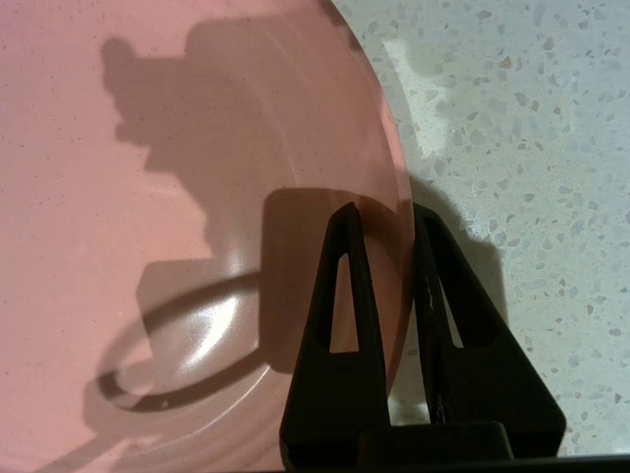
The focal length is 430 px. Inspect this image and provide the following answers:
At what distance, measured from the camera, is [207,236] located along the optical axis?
0.474ft

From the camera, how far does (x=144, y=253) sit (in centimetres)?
14.6

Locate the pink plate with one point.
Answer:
[132, 198]

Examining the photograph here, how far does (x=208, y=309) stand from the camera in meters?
0.15

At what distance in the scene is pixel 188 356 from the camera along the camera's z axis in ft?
0.49

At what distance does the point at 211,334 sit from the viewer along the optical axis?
0.488 ft

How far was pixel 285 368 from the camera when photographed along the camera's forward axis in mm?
149
